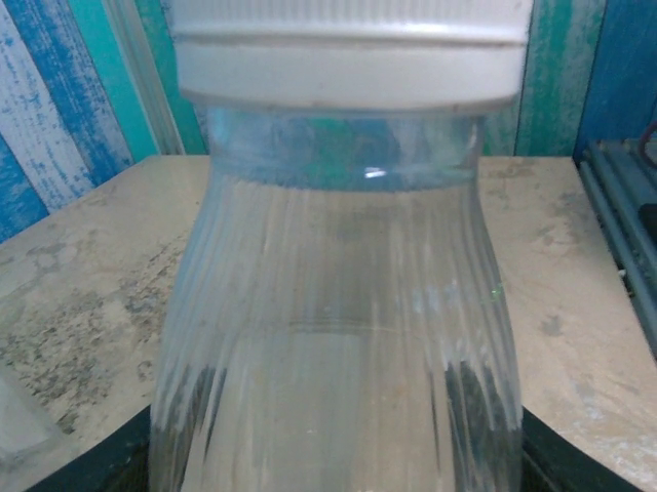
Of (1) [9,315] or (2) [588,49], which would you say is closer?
(1) [9,315]

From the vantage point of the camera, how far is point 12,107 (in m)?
0.546

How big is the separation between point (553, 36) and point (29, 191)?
75.1 centimetres

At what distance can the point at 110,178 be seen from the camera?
27.51 inches

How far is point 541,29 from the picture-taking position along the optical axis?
513 millimetres

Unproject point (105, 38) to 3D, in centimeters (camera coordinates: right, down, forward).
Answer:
(-37.9, -35.1, 66.7)

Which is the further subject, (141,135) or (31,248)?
(141,135)

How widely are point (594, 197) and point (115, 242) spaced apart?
1.853 ft

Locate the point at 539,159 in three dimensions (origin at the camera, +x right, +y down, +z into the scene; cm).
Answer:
(28.3, -11.8, 53.8)

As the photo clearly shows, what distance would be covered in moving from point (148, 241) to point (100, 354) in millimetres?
181

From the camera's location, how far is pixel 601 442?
22.2 cm

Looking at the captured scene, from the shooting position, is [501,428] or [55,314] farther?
[55,314]

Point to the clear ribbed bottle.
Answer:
(329, 339)

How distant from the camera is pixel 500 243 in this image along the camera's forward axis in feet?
1.280

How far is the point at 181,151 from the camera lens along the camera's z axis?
2.611 feet

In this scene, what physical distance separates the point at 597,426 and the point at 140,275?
1.348 ft

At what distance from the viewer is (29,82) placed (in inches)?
22.18

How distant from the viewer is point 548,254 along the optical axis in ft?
1.205
